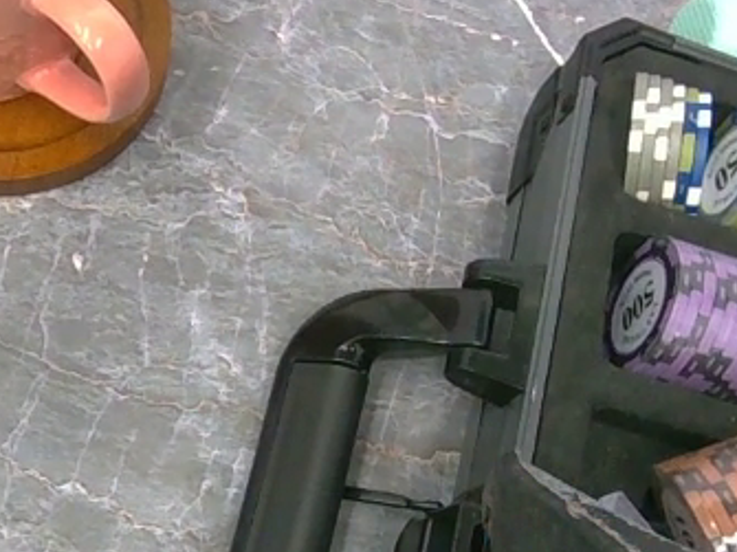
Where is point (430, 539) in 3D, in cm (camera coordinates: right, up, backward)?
(1.5, -6.9, -24.6)

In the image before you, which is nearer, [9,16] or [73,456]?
[9,16]

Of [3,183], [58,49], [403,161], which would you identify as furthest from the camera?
[403,161]

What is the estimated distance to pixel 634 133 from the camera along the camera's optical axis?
27.7cm

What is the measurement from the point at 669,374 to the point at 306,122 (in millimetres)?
139

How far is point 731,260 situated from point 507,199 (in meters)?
0.086

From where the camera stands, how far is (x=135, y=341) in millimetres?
276

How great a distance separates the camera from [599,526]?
11.3 centimetres

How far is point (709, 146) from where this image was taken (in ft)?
0.931

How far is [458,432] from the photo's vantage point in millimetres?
295

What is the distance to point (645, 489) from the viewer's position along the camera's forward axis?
25.1 centimetres

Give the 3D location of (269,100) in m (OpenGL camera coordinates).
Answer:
(-0.034, 0.057, -0.320)

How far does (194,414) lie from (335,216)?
8.0cm

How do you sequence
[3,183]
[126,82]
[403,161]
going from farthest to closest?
[403,161], [3,183], [126,82]

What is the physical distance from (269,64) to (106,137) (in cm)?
6.6

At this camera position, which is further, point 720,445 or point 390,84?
point 390,84

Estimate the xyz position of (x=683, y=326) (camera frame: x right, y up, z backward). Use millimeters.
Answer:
(78, -14, -253)

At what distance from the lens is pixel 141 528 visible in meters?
0.257

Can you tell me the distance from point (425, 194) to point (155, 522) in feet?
0.457

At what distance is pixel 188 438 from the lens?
0.886 feet

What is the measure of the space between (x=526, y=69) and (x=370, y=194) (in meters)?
0.079

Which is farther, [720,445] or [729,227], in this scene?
[729,227]

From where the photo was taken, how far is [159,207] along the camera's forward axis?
0.966ft
